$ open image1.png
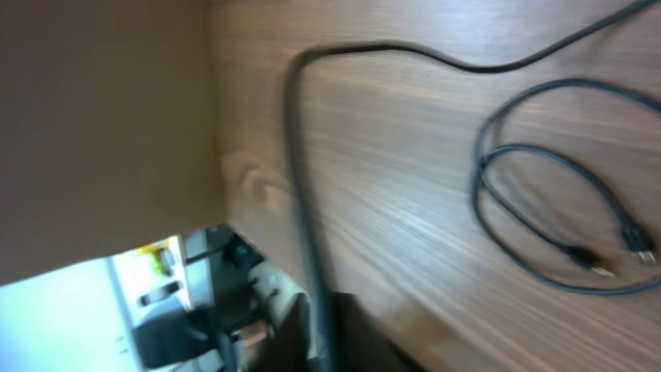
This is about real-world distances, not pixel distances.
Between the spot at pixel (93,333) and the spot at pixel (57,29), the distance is 259.1 centimetres.
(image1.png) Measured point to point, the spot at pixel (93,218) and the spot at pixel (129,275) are 174.3 centimetres apart.
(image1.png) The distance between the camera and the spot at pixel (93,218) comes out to 68.3 centimetres.
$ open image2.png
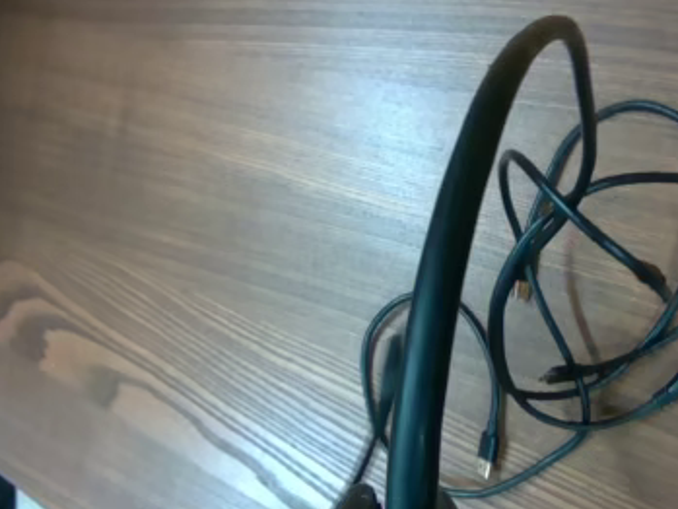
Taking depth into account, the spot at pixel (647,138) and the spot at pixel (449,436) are 24.7 centimetres apart.
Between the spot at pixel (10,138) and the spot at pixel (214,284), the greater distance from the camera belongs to the spot at pixel (10,138).
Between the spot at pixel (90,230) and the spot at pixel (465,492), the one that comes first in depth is the spot at pixel (465,492).
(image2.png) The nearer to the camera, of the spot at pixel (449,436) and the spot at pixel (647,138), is the spot at pixel (647,138).
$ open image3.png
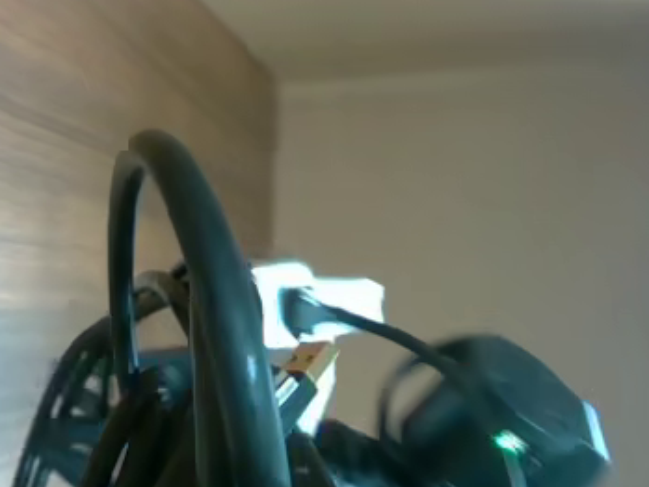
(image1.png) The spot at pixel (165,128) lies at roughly 71.3 centimetres from the camera.
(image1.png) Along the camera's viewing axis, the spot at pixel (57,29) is 54.8 centimetres out.
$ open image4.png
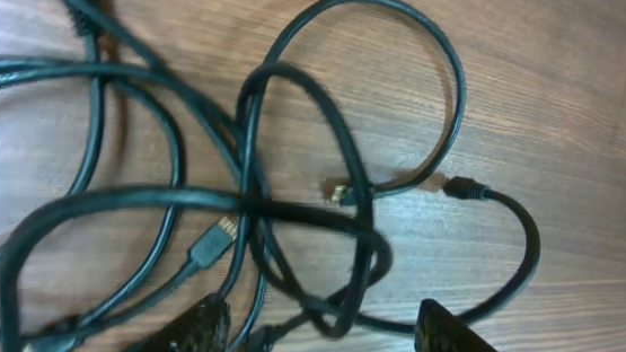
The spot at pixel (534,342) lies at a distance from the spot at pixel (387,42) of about 28.9 centimetres.
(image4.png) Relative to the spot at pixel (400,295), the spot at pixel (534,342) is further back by 6.3 centimetres.
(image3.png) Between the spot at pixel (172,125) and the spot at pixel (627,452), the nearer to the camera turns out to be the spot at pixel (172,125).
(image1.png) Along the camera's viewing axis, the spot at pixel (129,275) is 214.1 centimetres out.
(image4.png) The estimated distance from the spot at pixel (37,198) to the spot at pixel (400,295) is 21.4 centimetres.
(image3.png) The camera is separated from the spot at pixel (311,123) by 104.2 centimetres.
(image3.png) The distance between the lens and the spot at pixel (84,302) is 53.5 centimetres.
